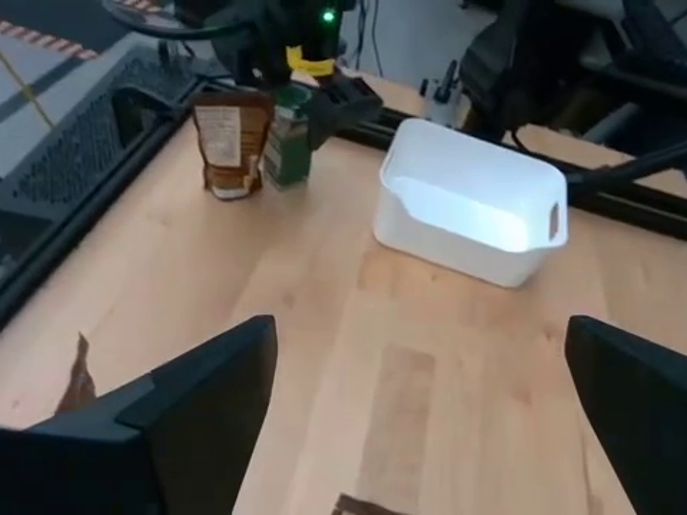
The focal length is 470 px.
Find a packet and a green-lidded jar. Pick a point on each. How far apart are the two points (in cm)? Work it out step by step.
Packet: at (234, 115), depth ≈ 43.7 cm
Green-lidded jar: at (286, 152), depth ≈ 48.7 cm
Gap across the image ≈ 4.7 cm
Depth gap = 48.7 - 43.7 = 5.0 cm
Total distance = √(gap across the image² + depth gap²) = √(4.7² + 5.0²) = 6.9 cm
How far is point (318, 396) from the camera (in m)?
0.381
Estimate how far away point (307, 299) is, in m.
0.439
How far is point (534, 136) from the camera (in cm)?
71.1
